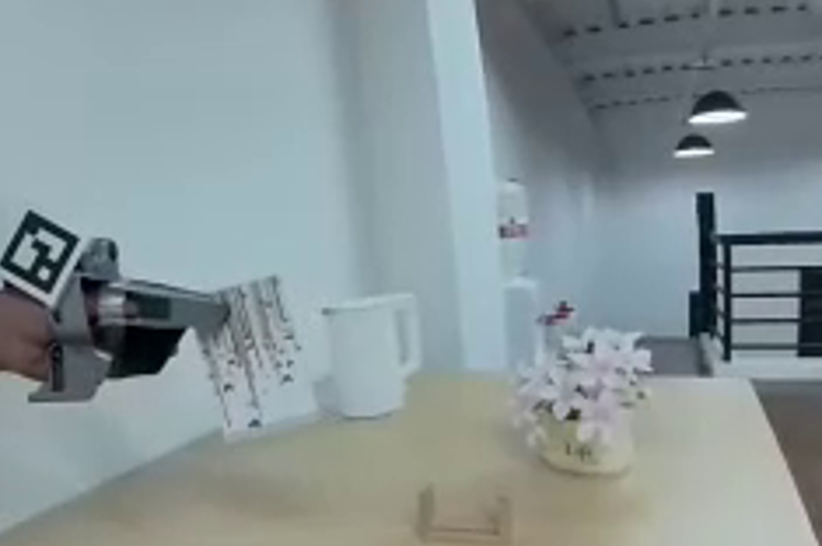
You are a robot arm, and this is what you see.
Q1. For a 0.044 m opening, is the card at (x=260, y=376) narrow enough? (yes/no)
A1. no

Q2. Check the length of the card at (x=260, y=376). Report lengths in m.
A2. 0.123

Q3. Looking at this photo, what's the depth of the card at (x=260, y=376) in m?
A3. 0.457

